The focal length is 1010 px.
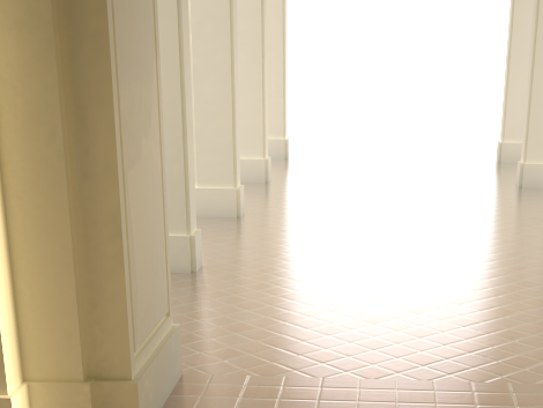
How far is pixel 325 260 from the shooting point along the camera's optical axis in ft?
41.4

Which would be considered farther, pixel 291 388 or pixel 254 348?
pixel 254 348

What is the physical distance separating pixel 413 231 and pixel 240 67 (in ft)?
19.7

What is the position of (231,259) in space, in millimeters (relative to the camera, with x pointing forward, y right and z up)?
(12700, -492, -675)

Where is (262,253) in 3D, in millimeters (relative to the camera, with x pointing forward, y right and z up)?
(13047, -111, -621)

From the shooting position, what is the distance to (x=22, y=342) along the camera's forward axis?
669 cm

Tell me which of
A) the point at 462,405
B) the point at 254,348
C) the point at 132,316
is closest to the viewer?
the point at 132,316

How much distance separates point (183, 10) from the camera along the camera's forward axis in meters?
11.7

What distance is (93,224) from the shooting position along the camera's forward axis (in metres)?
6.62

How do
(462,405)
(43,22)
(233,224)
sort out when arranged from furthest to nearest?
(233,224) → (462,405) → (43,22)

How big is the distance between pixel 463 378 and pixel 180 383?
2285mm

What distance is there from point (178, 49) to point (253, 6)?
7.68m

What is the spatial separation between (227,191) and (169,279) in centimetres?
770

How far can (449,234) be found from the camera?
47.2ft

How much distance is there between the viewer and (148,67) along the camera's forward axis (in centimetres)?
745

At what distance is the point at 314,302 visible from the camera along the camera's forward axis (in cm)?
1058

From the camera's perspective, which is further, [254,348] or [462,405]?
[254,348]

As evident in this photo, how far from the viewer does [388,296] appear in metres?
10.8

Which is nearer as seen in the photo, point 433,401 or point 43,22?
point 43,22

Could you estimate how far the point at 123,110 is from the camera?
264 inches

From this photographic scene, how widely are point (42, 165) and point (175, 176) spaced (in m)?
5.36

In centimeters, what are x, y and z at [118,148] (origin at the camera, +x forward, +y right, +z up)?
(657, -94, 32)

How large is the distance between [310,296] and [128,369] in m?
4.30
